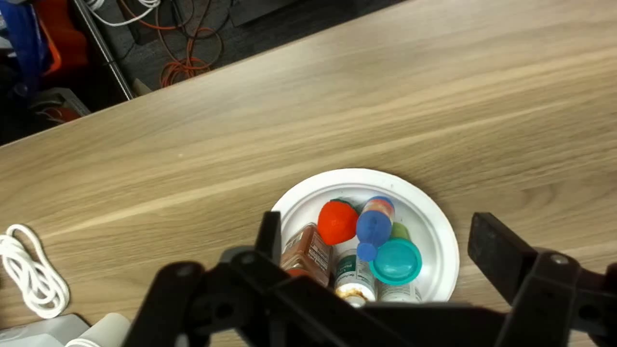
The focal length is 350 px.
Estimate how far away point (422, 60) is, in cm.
33.9
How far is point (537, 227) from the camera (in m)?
0.371
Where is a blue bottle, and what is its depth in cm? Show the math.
Pixel: (373, 227)
Endpoints: (356, 225), (391, 231)
Span in pixels = sqrt((391 - 356)**2 + (231 - 225)**2) = 36 px
Actual span ~ 3.1 cm
Depth = focal length * actual span / span in pixels = 350 * 3.1 / 36 = 30.1 cm
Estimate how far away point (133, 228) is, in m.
0.453
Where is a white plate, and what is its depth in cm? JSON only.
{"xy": [354, 184], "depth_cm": 37.1}
